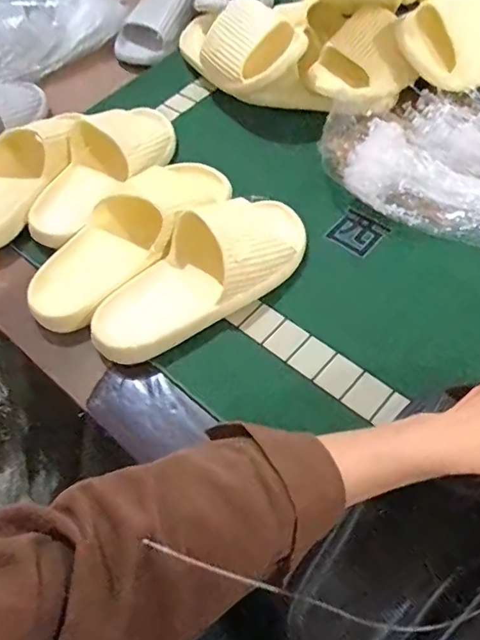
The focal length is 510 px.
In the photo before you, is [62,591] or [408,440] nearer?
[62,591]

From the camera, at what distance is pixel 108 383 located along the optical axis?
491 millimetres

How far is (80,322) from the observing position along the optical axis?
1.709 feet

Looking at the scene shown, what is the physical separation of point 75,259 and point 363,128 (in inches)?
13.43

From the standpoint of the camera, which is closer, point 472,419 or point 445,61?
point 472,419

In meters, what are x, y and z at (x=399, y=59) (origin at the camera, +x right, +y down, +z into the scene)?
(0.199, -0.326, 0.664)

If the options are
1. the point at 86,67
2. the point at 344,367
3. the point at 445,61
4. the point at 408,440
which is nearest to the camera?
the point at 408,440

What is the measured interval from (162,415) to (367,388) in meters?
0.189

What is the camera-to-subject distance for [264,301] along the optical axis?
53.1 cm

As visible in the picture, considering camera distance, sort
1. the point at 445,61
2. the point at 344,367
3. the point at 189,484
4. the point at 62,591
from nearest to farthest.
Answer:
the point at 62,591 → the point at 189,484 → the point at 344,367 → the point at 445,61

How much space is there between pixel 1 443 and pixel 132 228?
0.291m

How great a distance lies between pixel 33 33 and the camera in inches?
32.74

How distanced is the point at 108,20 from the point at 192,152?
346 mm

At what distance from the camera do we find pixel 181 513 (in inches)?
11.26

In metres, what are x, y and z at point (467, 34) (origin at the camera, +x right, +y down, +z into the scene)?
(0.276, -0.346, 0.647)

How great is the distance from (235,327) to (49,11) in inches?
26.82

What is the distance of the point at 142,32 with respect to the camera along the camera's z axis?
898 millimetres

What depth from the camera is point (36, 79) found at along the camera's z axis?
0.849m

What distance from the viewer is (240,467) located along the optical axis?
30.8 cm

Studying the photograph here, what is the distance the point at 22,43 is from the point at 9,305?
0.516 metres

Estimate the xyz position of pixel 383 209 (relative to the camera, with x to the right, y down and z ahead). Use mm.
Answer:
(157, -121, 575)

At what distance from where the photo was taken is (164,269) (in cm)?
53.9

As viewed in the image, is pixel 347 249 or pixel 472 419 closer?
pixel 472 419
